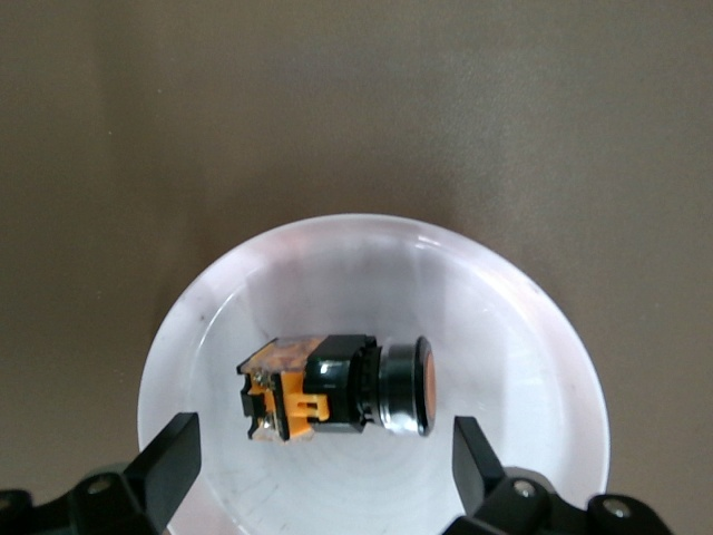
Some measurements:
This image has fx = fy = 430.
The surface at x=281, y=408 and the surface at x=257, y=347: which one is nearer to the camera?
the surface at x=281, y=408
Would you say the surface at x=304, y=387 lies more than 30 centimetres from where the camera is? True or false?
false
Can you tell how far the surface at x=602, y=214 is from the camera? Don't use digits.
sixteen centimetres
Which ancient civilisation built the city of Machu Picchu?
The Inca civilisation
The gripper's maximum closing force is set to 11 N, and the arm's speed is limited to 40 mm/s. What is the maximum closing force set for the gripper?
The maximum closing force is set to 11 N.
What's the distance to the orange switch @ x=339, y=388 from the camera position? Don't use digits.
fourteen centimetres
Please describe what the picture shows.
A black, orange and silver electrical component, resembling a push-button switch, lies on its side on a round white plate on a brown surface, with two black gripper fingers visible at the lower edge.
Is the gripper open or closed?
It is open.
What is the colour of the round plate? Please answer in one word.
White
